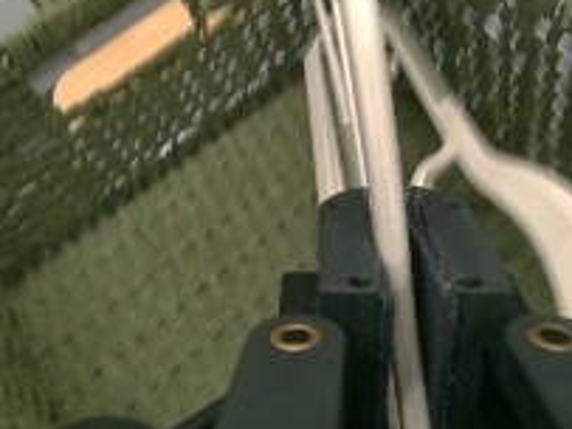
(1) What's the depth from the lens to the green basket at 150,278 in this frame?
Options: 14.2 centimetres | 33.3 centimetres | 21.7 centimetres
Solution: 33.3 centimetres
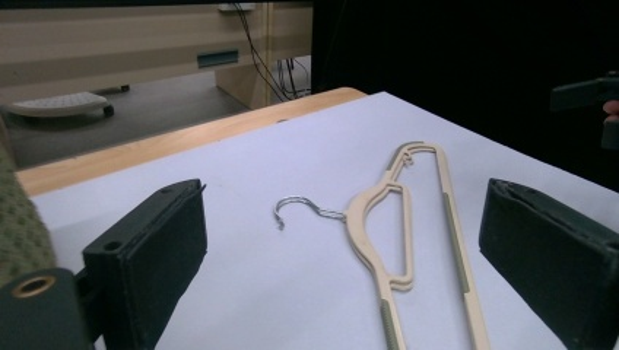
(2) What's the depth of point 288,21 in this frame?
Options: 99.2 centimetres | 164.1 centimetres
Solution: 164.1 centimetres
